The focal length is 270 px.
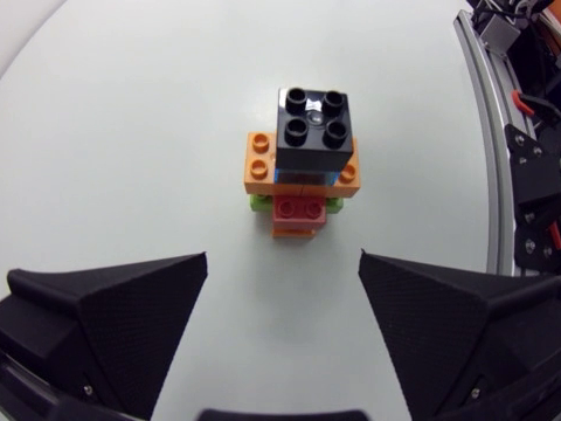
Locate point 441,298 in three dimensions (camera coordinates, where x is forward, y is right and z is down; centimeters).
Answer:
(5.6, 4.1, 2.3)

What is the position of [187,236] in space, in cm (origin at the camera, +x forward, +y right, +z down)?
(20.6, -7.5, 2.2)

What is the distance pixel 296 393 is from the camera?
177 millimetres

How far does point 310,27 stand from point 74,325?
0.359 m

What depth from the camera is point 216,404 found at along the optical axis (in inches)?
6.74

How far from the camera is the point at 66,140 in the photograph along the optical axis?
225mm

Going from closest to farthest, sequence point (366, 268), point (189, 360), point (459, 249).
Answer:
point (366, 268)
point (189, 360)
point (459, 249)

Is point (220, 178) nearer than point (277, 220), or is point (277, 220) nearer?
point (277, 220)

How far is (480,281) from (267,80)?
0.258m

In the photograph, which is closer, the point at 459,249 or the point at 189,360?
the point at 189,360

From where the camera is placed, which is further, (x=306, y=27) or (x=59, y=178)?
(x=306, y=27)

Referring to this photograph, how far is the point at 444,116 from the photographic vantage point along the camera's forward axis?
0.251 m

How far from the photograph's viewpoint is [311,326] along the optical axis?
0.631 ft

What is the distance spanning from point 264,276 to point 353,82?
21.5cm

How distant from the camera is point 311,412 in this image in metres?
0.172

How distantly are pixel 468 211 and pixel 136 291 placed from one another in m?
0.280

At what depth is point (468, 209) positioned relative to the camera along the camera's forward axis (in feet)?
0.728

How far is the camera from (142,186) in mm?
215

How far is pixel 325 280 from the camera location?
0.202 metres

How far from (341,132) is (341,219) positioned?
120 millimetres

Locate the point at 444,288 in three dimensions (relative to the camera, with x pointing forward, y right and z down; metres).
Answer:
(0.055, 0.041, 0.020)

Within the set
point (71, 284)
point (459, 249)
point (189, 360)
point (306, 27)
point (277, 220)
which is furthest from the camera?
point (306, 27)

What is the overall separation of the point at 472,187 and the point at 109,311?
30.7cm
